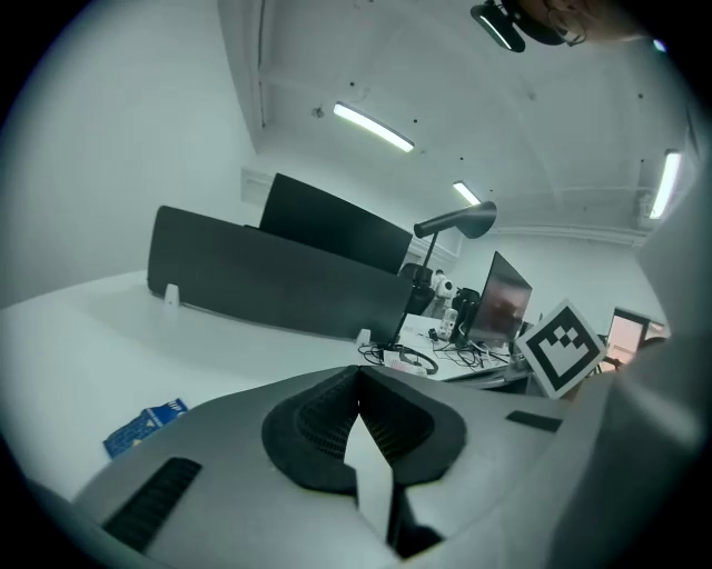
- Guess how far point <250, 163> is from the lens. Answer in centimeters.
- 241.0cm.
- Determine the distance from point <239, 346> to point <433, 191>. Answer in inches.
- 173.0in.
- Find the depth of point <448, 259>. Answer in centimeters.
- 419.5cm.
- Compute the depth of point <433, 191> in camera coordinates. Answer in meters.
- 3.461m.
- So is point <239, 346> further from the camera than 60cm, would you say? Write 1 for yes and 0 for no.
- 0
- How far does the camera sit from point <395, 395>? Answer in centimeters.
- 7.3cm.
